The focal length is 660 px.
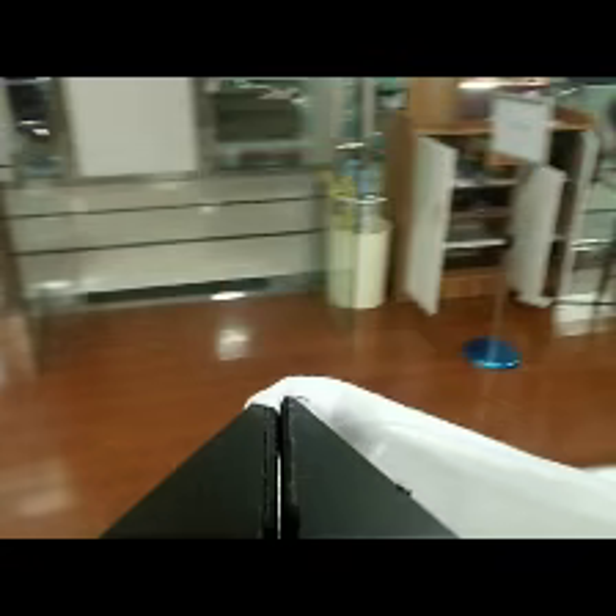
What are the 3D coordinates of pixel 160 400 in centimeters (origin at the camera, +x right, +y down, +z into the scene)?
(-42.5, 27.5, 223.0)

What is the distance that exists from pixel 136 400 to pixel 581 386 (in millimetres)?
1551

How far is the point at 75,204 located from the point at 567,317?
2056mm

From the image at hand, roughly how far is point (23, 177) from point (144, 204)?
1.461 ft

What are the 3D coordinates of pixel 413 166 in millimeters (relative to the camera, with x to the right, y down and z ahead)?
(510, -612, 2651)

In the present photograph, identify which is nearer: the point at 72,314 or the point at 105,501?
the point at 105,501

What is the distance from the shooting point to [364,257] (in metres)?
2.721

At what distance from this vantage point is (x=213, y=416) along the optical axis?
2.152m

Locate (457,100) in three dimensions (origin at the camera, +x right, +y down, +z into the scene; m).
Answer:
(0.677, -0.865, 2.612)

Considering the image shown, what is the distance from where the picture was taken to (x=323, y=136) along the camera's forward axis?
259.5 centimetres

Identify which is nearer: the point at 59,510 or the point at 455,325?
the point at 59,510

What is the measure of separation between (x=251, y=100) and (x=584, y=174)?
140.5 cm

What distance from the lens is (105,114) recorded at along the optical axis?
2341 mm

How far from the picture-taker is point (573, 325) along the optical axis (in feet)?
8.955

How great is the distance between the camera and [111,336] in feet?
8.513

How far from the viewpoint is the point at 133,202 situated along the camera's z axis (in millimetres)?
2559

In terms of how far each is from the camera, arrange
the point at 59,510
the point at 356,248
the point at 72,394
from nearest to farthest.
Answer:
the point at 59,510 < the point at 72,394 < the point at 356,248

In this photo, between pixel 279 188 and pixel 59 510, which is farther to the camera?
pixel 279 188

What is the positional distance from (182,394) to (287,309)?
0.729 metres

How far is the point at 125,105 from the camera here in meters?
2.343

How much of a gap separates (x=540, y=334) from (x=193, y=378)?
4.579ft

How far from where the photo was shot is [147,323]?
2699 millimetres

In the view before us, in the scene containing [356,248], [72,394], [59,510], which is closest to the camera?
[59,510]
